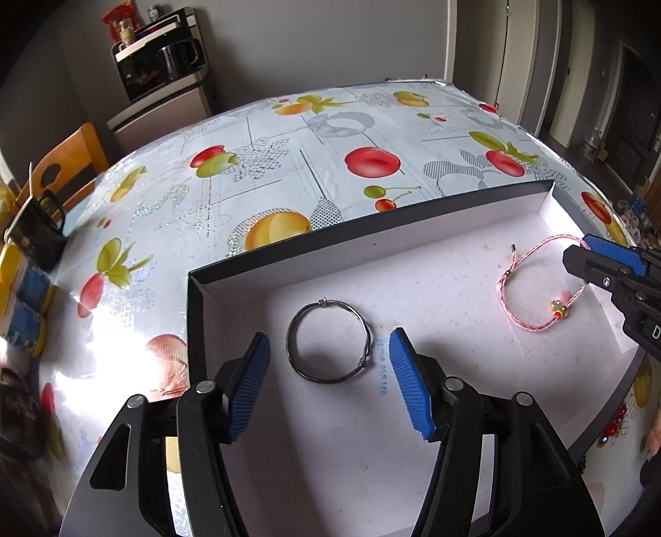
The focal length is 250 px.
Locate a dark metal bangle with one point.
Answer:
[328,339]

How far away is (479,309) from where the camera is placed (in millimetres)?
140

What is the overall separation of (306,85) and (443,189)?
3.916 ft

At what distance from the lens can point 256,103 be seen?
37.4cm

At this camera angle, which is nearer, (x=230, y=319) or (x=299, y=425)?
(x=299, y=425)

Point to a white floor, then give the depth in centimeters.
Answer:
(406,293), 15.1 centimeters

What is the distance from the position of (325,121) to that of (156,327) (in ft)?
1.028

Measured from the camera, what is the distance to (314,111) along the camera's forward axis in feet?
1.076

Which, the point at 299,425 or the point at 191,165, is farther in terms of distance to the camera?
the point at 191,165

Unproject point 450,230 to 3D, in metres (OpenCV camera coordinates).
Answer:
(0.084, -0.030, 0.163)

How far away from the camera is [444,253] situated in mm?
164

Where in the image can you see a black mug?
[39,231]

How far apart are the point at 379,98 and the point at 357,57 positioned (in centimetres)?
99.3

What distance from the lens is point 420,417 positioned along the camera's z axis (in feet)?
0.231

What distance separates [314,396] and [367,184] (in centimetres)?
17.8

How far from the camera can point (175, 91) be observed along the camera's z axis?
0.592 m

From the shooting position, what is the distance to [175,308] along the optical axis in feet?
0.542

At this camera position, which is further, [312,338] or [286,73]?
[286,73]

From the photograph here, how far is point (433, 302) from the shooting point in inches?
5.74

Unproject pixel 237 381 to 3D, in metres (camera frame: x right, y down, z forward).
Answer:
(-0.033, 0.038, 0.080)
